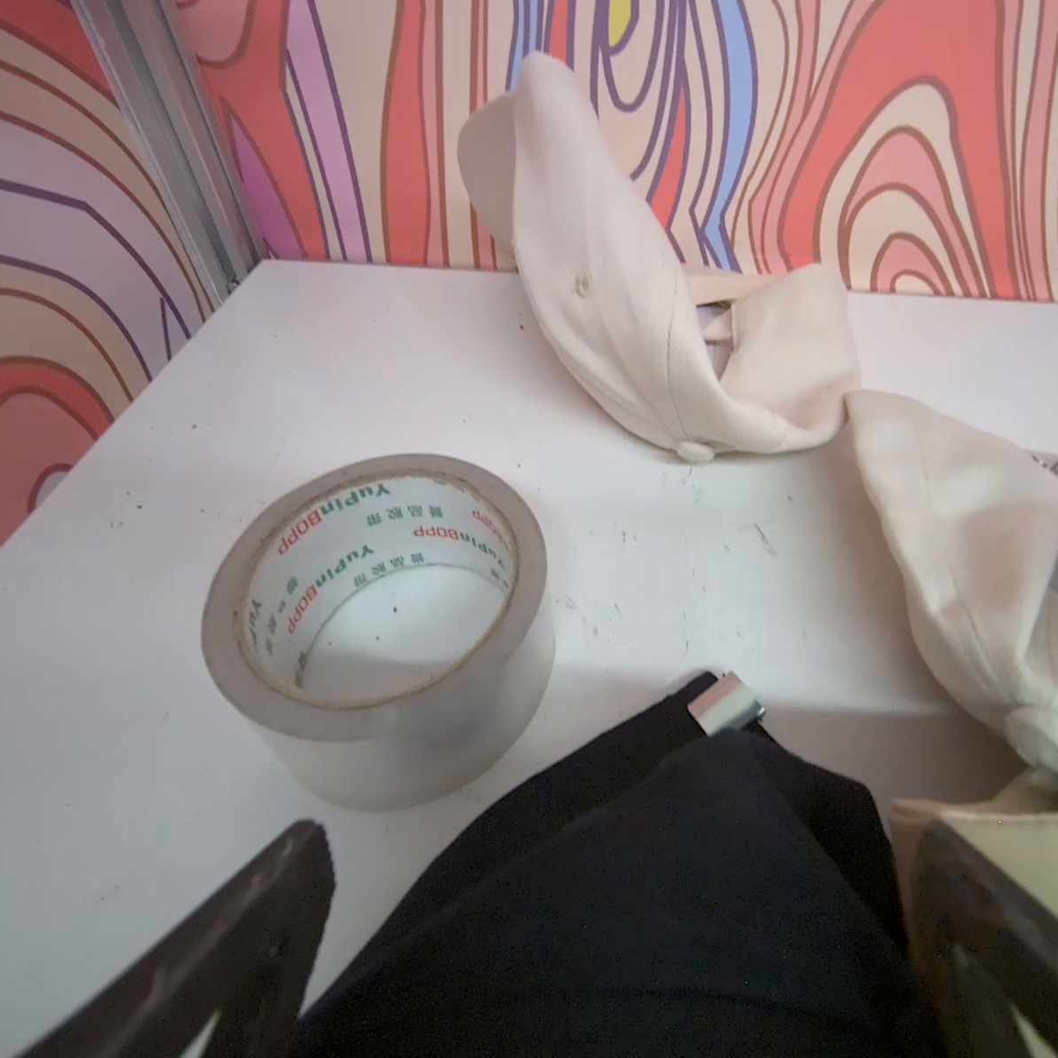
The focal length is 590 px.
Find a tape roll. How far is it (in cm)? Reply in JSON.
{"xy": [376, 623], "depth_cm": 21.4}
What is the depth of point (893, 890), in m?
0.12
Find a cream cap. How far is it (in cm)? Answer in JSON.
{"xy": [614, 275], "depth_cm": 20.4}
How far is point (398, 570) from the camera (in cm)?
22.7
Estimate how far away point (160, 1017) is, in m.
0.07
